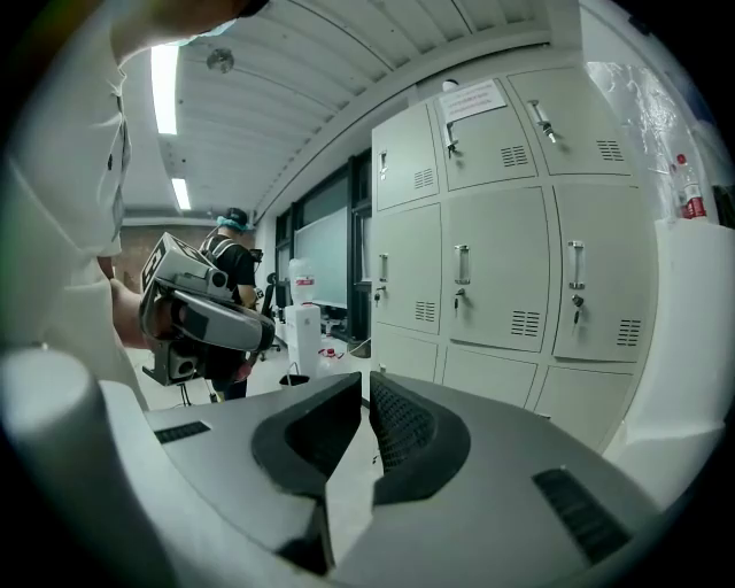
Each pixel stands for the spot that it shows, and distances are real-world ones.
<question>Estimate the distance that separates point (294, 141) and point (329, 160).</question>
<answer>0.55 metres.</answer>
<question>When you look at this picture and think about how far things are from the camera, which would you say is nearer, point (329, 160) or point (279, 203)?</question>
<answer>Point (329, 160).</answer>
<question>distance camera point (280, 269)</question>
<answer>3.73 metres.</answer>
<question>Give the depth of point (298, 218) relative to the camera.</question>
<answer>3.13 metres.</answer>
